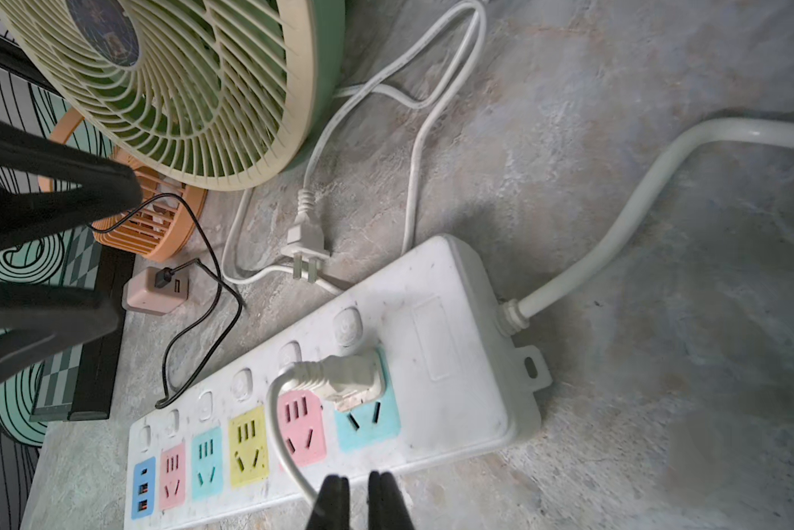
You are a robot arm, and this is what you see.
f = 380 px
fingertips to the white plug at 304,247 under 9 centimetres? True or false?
false
